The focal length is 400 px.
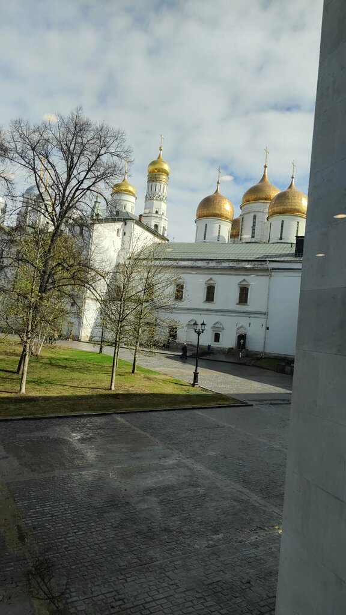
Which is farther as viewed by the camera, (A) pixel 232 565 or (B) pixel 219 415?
(B) pixel 219 415

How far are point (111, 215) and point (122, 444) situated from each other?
10903 mm

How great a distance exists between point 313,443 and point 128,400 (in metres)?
13.7

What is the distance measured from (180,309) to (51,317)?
25804mm

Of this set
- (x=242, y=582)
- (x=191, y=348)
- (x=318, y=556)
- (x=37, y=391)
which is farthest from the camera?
(x=191, y=348)

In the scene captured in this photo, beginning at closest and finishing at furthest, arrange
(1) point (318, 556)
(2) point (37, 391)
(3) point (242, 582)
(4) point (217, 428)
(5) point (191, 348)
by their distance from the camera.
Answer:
(1) point (318, 556) → (3) point (242, 582) → (4) point (217, 428) → (2) point (37, 391) → (5) point (191, 348)

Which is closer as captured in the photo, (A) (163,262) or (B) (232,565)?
(B) (232,565)

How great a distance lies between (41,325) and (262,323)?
2659cm

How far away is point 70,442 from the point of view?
1145 centimetres

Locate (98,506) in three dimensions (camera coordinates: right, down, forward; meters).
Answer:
(-1.44, 3.84, 7.76)

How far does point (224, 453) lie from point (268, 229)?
1642 inches

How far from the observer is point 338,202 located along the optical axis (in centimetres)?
410

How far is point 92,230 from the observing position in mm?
20141

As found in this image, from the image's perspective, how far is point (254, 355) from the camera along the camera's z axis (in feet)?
126

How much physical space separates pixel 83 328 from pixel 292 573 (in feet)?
131

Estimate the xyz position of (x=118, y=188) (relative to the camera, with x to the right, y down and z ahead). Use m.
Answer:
(-3.01, -6.52, 21.98)

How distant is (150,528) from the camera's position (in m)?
7.11

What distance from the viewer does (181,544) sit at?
668cm

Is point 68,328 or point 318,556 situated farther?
point 68,328

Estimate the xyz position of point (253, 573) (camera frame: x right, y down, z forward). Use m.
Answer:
(1.22, 4.00, 6.05)

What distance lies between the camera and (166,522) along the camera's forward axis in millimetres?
7340

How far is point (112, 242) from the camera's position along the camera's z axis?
45.3m

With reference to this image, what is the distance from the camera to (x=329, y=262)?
416 centimetres
